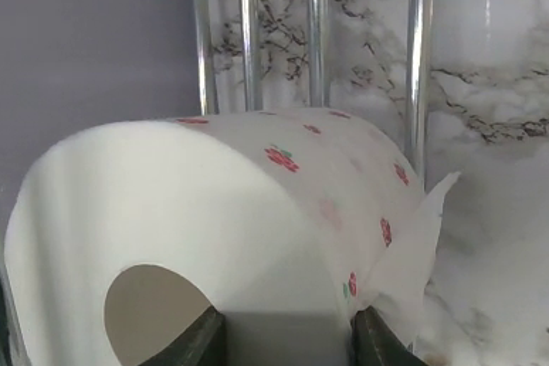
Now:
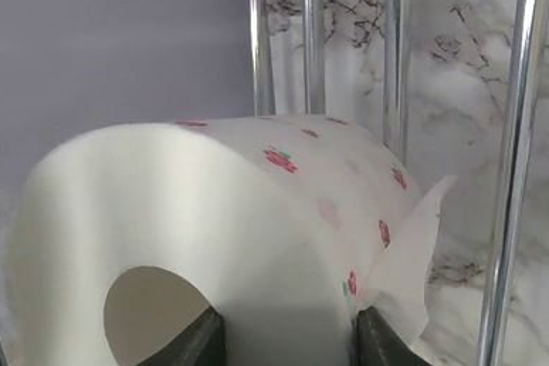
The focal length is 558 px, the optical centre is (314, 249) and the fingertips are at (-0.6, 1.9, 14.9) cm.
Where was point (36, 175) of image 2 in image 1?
[38, 169]
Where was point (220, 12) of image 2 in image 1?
[170, 54]
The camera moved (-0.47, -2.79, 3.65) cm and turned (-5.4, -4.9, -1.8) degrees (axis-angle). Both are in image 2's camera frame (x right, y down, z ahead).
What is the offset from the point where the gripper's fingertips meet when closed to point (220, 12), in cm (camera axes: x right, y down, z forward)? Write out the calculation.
In image 1: (170, 54)
Lens distortion: small
With the camera's turn undone = (170, 54) rotated by (5.4, 4.9, 1.8) degrees = (223, -7)
Disparity in y = -7 - 12 = -19 px
Pixels from centre = -7 - 249 = -256 px
Depth = (focal length × move down - pixels from centre × move ahead) / disparity = (558 × (-2.79) - (-256) × 3.65) / (-19) = (-1556.82 - (-934.4)) / (-19) = -622.42 / (-19) = 32.8 cm
Right of the camera = (x - centre x) × depth / focal length = (220 - 314) × 32.8 / 558 = -5.5 cm
Down from the camera = (y - centre y) × depth / focal length = (12 - 249) × 32.8 / 558 = -13.9 cm
Offset = (right, down, depth) - fingertips = (-5.5, -13.9, 32.8) - (-0.6, 1.9, 14.9) = (-4.9, -15.8, 17.9) cm
Between the fingers? no
